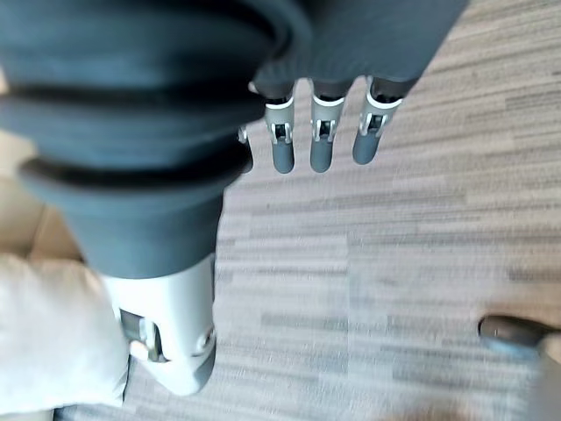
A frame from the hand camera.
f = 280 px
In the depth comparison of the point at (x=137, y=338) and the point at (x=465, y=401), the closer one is the point at (x=137, y=338).
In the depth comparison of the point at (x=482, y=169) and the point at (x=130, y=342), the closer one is the point at (x=130, y=342).
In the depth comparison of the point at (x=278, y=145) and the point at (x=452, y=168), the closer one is the point at (x=278, y=145).
